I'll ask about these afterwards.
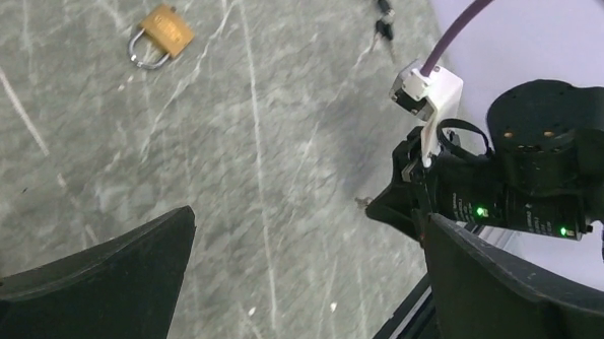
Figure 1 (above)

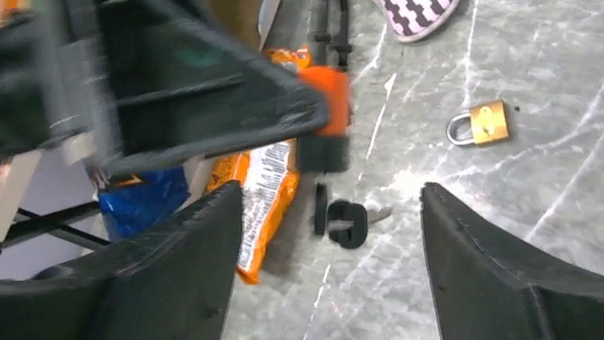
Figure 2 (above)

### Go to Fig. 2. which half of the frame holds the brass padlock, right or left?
right

